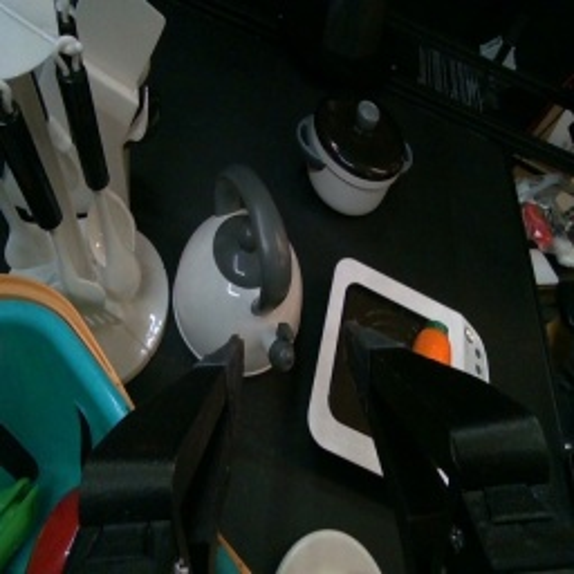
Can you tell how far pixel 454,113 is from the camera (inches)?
25.7in

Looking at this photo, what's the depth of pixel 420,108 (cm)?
64.4cm

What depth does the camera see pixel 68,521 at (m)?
0.225m

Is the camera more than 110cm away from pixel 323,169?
No

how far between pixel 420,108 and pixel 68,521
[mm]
675mm

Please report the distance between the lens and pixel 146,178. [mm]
446mm

